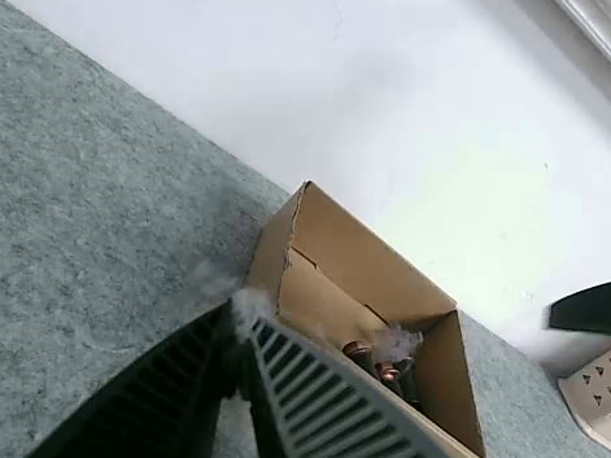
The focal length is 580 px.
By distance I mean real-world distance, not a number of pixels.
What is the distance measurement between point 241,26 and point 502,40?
0.194m

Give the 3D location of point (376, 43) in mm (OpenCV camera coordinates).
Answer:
(53, -138, 441)

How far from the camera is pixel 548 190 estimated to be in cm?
53.4

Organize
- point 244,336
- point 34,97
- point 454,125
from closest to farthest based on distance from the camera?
point 244,336
point 34,97
point 454,125

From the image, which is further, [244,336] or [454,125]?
[454,125]

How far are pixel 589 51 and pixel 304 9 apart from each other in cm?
22.0

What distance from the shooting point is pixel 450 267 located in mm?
578

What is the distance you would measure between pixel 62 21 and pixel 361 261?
274 mm

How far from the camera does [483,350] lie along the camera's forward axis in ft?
1.882

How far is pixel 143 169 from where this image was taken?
374mm

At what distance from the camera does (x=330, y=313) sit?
412 millimetres

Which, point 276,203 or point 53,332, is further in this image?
point 276,203

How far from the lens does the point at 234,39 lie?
0.428 meters

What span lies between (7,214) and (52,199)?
31 mm

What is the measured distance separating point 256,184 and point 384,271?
0.406ft

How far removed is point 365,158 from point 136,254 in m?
0.244

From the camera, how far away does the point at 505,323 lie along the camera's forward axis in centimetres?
62.9

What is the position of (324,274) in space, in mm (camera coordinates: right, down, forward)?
(15, 34, 444)

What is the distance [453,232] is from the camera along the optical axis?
0.553 meters

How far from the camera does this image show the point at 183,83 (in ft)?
1.457

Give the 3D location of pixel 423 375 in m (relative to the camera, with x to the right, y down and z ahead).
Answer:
(0.084, 0.104, 0.422)

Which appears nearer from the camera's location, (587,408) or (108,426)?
(108,426)

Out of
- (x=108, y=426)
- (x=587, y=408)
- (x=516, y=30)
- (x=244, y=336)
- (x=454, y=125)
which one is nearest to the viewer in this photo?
(x=108, y=426)
